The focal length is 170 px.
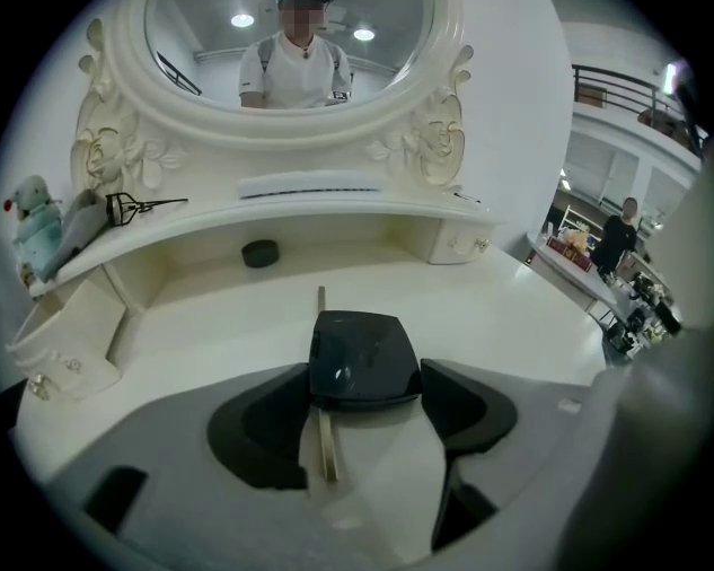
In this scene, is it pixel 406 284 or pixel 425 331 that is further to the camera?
pixel 406 284

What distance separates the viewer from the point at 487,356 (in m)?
0.130

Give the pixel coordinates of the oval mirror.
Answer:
(278, 62)

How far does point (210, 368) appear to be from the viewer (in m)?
0.100

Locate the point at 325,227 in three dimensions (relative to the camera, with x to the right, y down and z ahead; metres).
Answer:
(-0.049, -0.089, 0.251)

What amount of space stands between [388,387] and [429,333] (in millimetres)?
75

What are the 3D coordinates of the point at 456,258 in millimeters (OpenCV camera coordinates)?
(162, -43, 254)

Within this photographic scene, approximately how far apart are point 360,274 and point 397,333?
110 millimetres

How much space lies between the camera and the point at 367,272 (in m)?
0.220

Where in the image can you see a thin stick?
(326, 453)

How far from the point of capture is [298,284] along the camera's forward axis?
0.616ft

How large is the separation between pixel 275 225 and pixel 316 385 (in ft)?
0.687

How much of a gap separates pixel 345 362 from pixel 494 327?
0.559 feet

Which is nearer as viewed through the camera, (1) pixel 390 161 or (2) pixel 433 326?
(2) pixel 433 326

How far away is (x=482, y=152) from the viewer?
0.274 meters

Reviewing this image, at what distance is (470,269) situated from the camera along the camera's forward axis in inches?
10.15

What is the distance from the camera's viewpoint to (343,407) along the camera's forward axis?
0.091m

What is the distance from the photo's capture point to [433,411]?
82 millimetres

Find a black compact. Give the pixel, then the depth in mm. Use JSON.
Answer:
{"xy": [362, 350], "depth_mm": 107}

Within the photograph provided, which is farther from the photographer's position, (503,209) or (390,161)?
(503,209)

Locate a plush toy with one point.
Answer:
(34, 216)
